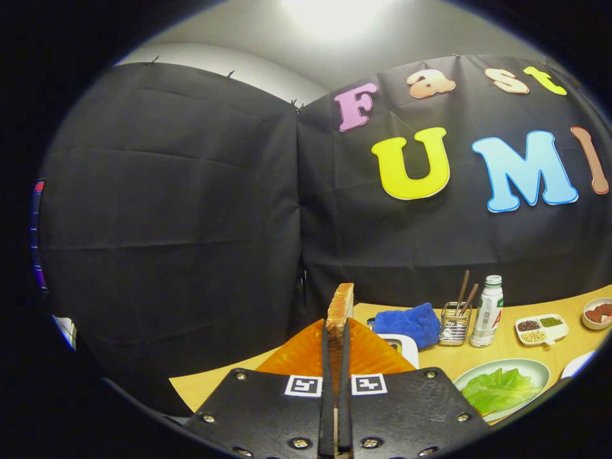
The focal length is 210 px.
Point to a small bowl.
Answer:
[600,312]

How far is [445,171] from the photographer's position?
0.58 meters

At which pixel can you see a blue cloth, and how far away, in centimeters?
[412,322], 41.9 centimeters

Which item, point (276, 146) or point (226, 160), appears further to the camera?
point (276, 146)

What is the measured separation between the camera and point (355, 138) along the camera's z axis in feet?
2.82

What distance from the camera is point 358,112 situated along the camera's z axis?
0.85 metres

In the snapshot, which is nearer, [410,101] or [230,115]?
[410,101]

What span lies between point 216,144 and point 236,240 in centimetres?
48.0

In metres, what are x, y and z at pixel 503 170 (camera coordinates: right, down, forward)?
(0.614, -0.234, 0.415)

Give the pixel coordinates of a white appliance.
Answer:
(401, 347)

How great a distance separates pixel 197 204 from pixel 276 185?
40.5cm

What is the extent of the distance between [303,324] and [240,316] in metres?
0.40

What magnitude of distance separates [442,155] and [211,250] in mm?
938

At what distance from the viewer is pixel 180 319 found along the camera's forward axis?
594 mm

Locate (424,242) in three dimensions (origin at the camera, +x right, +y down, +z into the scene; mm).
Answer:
(410, 50, 641)

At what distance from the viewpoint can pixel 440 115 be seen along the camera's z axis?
0.56m

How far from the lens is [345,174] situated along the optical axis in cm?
88.9

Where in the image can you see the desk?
(568, 350)

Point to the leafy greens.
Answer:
(498, 390)

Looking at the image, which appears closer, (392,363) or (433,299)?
(392,363)

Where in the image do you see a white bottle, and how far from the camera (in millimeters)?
(489, 311), 275 millimeters

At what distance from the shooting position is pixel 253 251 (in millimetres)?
871

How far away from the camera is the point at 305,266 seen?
1.06 metres
